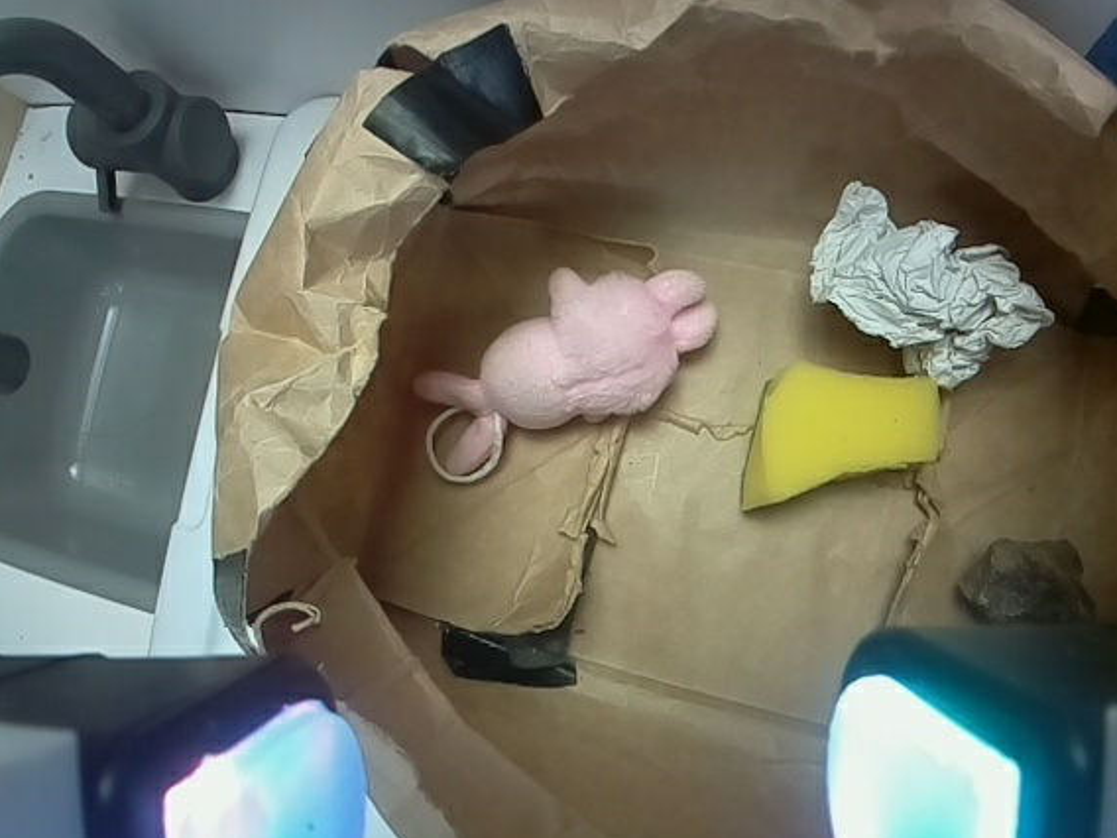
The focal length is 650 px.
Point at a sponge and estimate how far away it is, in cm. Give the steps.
Pixel: (842, 433)
Edges: (817, 364), (848, 478)
Size in the image = sqrt((848 - 817)**2 + (478 - 364)**2) = 118 px
Physical size ~ 3.7 cm
Distance = focal length * physical size / size in the image = 650 * 3.7 / 118 = 20.4 cm
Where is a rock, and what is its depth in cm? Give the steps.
Pixel: (1025, 579)
Edges: (960, 581), (1082, 581)
Size in the image = 1082 - 960 = 122 px
Physical size ~ 3.6 cm
Distance = focal length * physical size / size in the image = 650 * 3.6 / 122 = 19.2 cm
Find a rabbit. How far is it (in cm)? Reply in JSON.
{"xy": [587, 353], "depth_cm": 20.0}
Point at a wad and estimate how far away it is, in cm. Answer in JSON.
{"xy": [921, 284], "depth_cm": 18.0}
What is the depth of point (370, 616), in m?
0.175
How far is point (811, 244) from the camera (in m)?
0.233
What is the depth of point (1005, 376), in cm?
21.7
